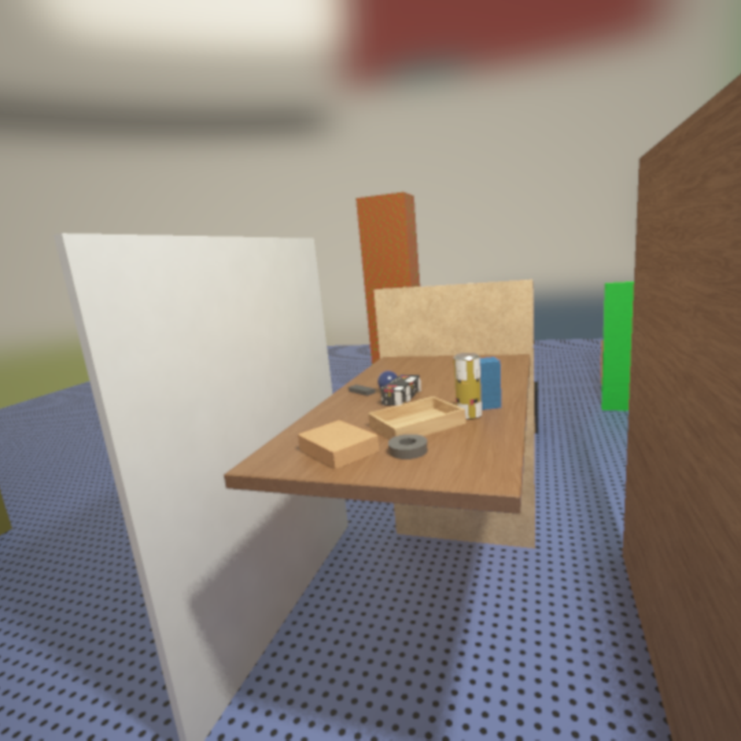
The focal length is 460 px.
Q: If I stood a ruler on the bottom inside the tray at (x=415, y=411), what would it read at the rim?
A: 1.0 inches
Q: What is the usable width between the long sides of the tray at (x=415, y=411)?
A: 4.2 inches
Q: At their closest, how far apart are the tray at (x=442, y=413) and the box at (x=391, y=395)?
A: 2.6 inches
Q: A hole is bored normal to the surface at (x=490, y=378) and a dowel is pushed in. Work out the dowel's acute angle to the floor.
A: 0 deg
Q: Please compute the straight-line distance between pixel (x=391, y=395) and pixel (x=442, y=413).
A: 5.6 inches
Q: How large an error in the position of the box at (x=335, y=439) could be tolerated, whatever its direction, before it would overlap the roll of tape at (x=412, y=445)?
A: 0.7 inches
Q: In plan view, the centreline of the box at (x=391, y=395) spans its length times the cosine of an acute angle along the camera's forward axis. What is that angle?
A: 28 deg
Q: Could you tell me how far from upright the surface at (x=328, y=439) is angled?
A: 89 deg
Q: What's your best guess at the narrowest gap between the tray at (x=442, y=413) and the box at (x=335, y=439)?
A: 1.7 inches
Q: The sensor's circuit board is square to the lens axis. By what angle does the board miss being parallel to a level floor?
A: 76 deg
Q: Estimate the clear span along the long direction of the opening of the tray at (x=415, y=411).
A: 6.1 inches
